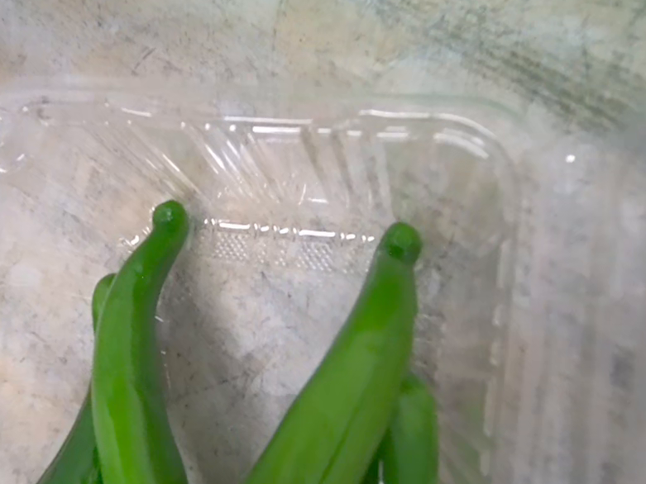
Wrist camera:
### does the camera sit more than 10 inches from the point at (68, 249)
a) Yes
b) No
b

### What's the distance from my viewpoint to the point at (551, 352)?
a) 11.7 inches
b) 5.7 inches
b

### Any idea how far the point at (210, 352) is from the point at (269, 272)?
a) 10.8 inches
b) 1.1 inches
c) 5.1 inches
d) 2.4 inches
b

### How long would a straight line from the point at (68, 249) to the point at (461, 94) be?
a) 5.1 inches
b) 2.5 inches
a

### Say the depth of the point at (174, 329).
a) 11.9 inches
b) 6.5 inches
b

